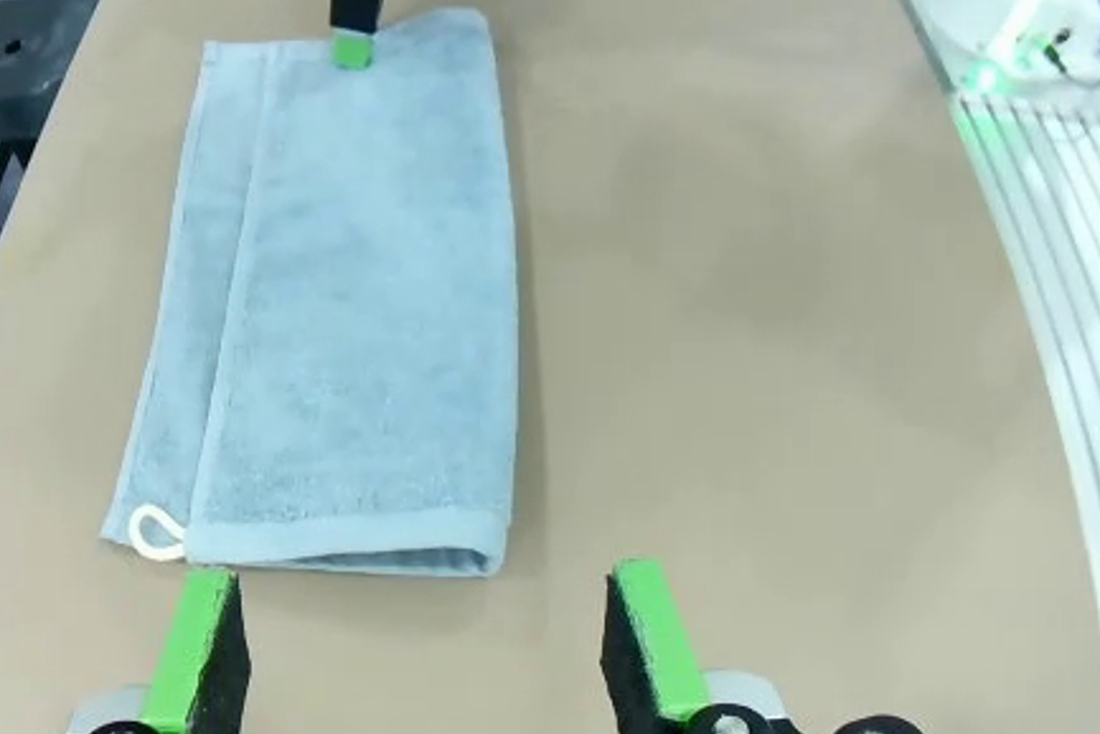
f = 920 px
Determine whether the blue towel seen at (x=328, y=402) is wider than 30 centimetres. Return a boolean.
false

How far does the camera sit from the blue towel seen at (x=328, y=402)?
roughly 43.8 centimetres

